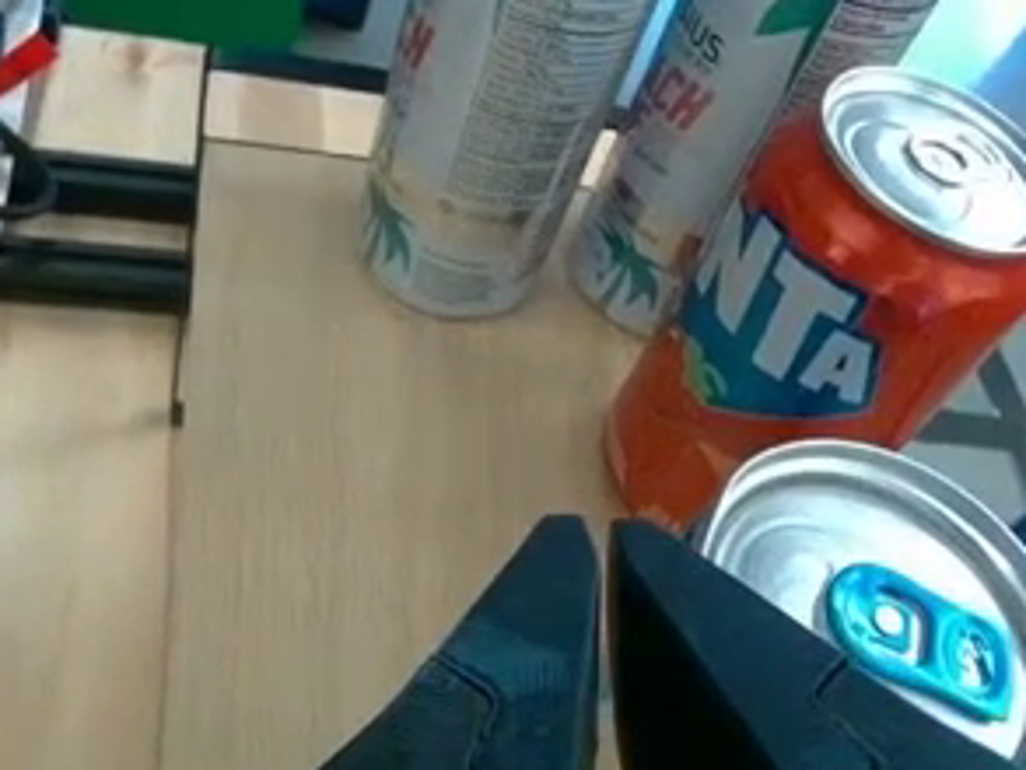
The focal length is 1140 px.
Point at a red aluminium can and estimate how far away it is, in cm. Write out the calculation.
Location: (866, 271)
Opposite edges: (707, 246), (946, 391)
Apparent size = sqrt((946 - 707)**2 + (391 - 246)**2) = 280 px
Actual size ~ 5.8 cm
Depth = focal length * actual size / apparent size = 1140 * 5.8 / 280 = 23.6 cm
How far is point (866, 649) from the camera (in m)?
0.134
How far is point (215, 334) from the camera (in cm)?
30.6
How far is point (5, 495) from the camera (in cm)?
41.5
